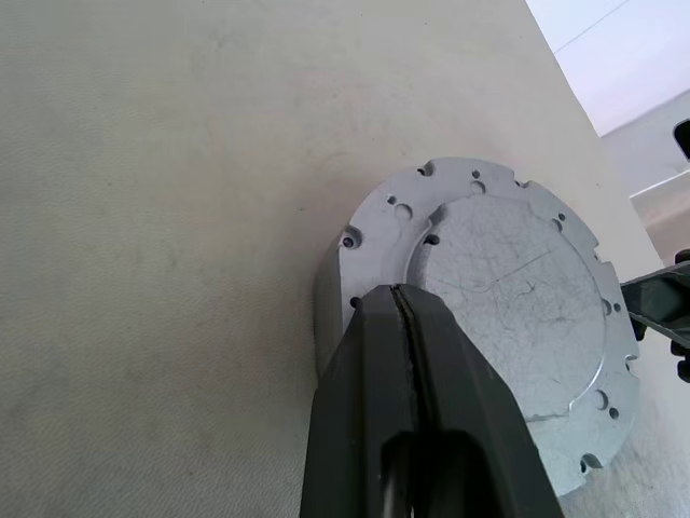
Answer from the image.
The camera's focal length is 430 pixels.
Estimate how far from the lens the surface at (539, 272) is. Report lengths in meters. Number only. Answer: 0.120
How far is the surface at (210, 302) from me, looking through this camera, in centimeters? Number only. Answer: 10.9
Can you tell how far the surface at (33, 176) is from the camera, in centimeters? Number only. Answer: 9.6
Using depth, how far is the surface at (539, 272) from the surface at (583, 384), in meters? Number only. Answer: 0.032
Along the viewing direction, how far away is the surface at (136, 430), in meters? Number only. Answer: 0.089
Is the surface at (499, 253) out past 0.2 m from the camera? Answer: Nope
